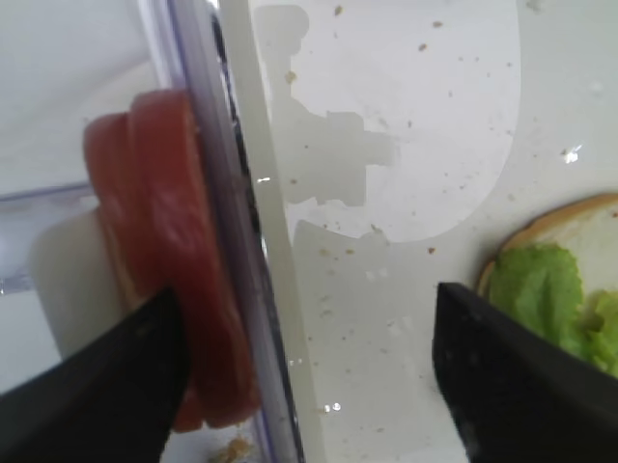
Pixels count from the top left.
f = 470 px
What left-right shift would put the TCP in line with the upright tomato slices @ <164, 242> in m? Number only. Count right as positive.
Answer: -0.034
Find the depth of the upright tomato slices @ <164, 242>. (in m) Number only.
Answer: 0.107
Estimate the vertical offset, in the tool frame, from the end-effector axis to the upright tomato slices @ <164, 242>. (in m) Number only. Positive means up.
Answer: 0.024
